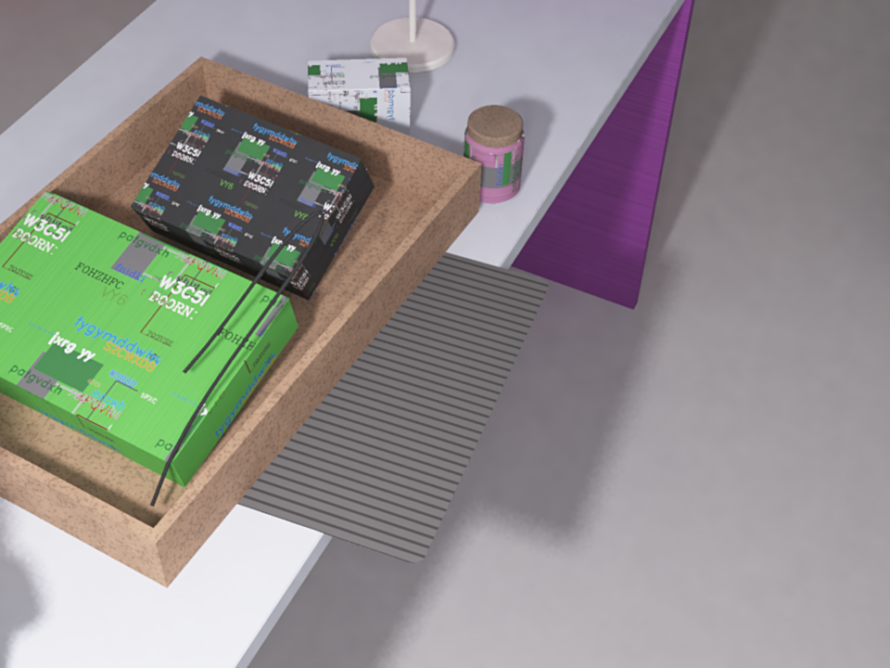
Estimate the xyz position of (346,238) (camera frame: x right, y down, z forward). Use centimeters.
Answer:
(-11.5, -11.1, 151.3)

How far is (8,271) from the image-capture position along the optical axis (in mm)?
1360

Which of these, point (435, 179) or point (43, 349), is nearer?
point (43, 349)

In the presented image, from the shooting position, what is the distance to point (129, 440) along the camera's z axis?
1.24m

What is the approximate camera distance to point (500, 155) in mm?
1503

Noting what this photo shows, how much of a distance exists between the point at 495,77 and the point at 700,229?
0.94 metres

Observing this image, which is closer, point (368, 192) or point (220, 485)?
point (220, 485)

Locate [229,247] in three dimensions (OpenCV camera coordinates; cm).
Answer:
(-23.4, -9.4, 141.3)

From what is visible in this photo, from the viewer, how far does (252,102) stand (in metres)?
1.62

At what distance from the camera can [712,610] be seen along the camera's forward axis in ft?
6.50

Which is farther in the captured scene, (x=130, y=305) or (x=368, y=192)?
(x=368, y=192)

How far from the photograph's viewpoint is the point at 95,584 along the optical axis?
1.20 m

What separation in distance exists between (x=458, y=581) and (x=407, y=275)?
2.400 ft

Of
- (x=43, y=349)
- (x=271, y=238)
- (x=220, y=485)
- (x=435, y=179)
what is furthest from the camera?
(x=435, y=179)

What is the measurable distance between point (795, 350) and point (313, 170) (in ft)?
4.00

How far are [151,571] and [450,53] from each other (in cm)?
86.3

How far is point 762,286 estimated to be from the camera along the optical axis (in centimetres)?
245.5

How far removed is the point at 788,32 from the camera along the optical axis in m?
3.02

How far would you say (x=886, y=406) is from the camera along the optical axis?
2.26 meters

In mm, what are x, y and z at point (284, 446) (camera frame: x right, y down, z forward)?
(-162, 113, 1309)

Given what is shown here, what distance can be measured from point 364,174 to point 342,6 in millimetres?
491

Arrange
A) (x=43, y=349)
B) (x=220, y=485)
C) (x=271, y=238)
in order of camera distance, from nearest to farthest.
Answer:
(x=220, y=485) → (x=43, y=349) → (x=271, y=238)

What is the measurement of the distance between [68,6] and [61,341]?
6.388ft
